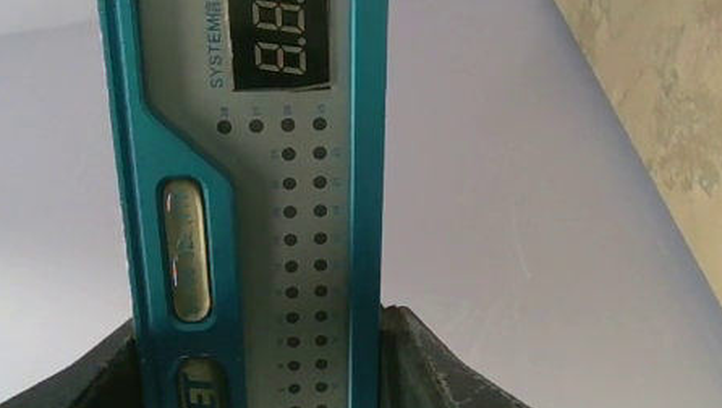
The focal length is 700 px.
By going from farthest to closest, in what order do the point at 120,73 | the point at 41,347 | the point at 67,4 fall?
1. the point at 67,4
2. the point at 41,347
3. the point at 120,73

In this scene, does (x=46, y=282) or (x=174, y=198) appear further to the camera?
(x=46, y=282)

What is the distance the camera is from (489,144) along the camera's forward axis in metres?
0.631

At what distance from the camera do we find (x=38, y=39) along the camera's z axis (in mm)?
701

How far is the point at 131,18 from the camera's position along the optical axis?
0.319 feet

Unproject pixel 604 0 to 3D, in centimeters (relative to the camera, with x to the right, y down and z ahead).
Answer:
(20.8, -17.4, 60.6)

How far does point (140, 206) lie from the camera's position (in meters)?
0.107

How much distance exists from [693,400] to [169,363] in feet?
1.589

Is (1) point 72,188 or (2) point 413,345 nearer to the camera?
(2) point 413,345

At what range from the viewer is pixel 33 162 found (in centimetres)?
62.0

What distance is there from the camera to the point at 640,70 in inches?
22.52

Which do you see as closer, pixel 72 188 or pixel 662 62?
pixel 662 62

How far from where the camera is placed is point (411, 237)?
0.578 meters

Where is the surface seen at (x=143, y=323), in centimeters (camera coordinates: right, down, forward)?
(-3.7, 2.0, 11.5)

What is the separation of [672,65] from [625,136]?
115 mm

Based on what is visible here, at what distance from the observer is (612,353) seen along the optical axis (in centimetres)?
52.4

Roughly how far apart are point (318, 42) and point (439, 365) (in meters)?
0.052

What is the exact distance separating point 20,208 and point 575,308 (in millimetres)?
474

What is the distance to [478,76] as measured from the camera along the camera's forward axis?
2.214 ft

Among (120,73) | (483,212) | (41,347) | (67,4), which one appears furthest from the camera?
(67,4)

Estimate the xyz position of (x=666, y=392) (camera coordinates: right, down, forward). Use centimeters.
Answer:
(21.7, 13.4, 50.8)

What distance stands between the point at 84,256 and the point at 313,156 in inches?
20.24
